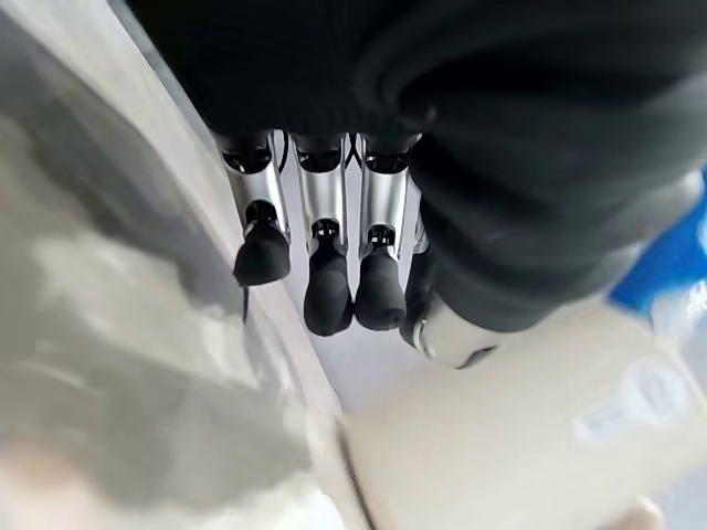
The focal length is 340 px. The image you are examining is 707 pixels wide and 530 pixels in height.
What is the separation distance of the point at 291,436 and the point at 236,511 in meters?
0.054

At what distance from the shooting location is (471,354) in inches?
4.12

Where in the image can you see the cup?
(530,432)

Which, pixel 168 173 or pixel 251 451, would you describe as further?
pixel 168 173

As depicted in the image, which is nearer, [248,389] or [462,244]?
[462,244]

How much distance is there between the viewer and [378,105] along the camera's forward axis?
0.204 feet

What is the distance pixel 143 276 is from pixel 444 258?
6.9cm

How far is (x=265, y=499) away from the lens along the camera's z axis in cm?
8.5

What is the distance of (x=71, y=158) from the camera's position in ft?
0.243

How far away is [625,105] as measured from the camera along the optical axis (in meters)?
0.042

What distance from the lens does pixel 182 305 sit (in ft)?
0.304

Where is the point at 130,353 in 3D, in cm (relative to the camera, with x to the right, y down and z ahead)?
(-4.2, 1.2, 6.4)

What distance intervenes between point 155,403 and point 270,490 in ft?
0.142

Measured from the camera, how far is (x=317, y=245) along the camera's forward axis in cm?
13.9

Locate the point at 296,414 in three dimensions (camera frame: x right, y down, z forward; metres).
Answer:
(-0.027, 0.054, 0.144)

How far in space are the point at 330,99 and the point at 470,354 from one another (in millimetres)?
79

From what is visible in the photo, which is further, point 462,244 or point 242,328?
point 242,328

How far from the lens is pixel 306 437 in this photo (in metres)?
0.142
